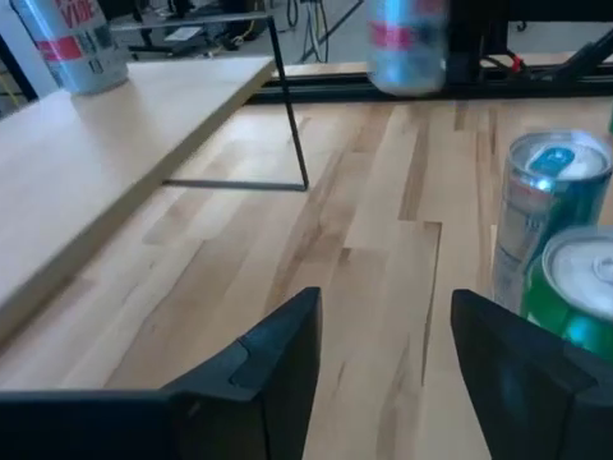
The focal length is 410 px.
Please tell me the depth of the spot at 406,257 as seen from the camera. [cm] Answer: Its depth is about 35.5 cm.
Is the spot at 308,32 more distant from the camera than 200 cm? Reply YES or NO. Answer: YES
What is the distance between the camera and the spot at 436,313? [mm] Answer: The camera is 304 mm from the spot at 436,313.
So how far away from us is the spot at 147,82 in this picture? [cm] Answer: 37.9 cm or so.
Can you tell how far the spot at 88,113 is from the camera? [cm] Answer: The depth is 34.4 cm.
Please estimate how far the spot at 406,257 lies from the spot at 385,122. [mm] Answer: About 267 mm apart.
